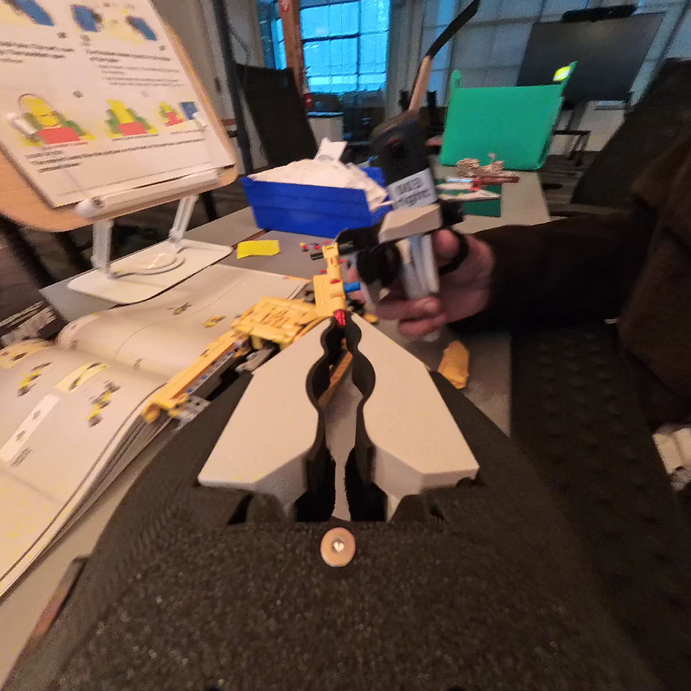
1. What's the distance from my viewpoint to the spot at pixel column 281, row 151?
1289 mm
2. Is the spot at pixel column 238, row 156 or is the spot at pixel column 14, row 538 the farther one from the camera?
the spot at pixel column 238, row 156
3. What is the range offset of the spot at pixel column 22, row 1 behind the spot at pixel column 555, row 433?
77 mm
